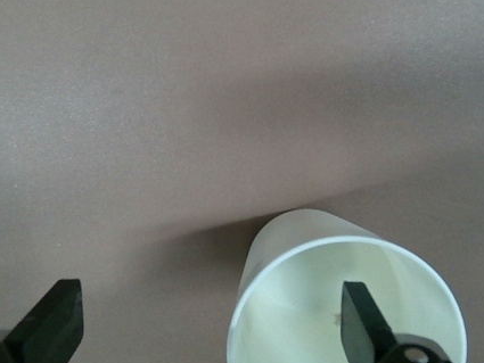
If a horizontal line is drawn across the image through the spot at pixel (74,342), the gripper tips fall above it.
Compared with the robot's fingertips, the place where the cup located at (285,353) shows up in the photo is lower.
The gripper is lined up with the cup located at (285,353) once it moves 3.1 cm to the right and 3.5 cm down.
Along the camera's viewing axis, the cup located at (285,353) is 19.4 cm out.
